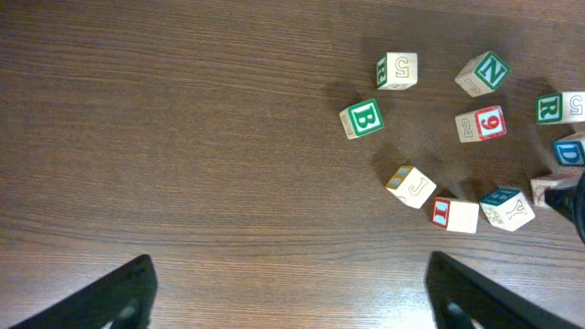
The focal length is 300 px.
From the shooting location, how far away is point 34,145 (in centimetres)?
29.2

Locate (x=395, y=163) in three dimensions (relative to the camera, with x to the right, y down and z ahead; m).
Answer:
(0.110, -0.002, 0.319)

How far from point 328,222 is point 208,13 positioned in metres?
0.25

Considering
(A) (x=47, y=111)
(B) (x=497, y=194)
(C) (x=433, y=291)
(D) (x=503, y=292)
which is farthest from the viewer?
(B) (x=497, y=194)

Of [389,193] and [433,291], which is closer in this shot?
[433,291]

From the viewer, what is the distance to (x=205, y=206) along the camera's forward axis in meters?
0.30

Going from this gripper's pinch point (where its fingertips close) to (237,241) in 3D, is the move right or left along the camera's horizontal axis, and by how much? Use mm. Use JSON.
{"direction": "left", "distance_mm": 58}

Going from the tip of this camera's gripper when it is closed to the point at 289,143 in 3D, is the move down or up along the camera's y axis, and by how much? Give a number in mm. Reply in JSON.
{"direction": "up", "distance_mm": 57}

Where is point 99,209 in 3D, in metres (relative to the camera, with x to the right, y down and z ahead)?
(-0.196, 0.045, 0.297)

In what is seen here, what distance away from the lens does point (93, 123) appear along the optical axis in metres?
0.30

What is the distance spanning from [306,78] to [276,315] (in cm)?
25.2

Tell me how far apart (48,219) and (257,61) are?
26.3 centimetres

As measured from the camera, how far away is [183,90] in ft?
0.99

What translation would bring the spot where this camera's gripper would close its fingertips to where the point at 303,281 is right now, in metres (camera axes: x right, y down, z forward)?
(0.012, 0.089, 0.219)

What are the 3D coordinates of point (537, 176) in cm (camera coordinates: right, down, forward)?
(27.6, 1.3, 33.2)

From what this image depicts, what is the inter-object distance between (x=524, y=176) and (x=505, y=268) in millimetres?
105

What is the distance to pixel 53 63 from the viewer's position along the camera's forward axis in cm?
29.2

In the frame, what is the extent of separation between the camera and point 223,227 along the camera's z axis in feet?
1.01

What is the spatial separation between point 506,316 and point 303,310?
0.28m

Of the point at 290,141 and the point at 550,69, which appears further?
the point at 550,69

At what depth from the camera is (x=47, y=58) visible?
291 mm

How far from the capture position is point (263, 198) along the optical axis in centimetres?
30.9

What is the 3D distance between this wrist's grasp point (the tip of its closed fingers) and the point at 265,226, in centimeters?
21.9

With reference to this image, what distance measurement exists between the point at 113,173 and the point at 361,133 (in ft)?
0.82

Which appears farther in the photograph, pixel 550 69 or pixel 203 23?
pixel 550 69

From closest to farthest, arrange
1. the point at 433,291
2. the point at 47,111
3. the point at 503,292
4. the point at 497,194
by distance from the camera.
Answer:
the point at 503,292 < the point at 433,291 < the point at 47,111 < the point at 497,194

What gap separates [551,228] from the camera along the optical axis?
13.15 inches
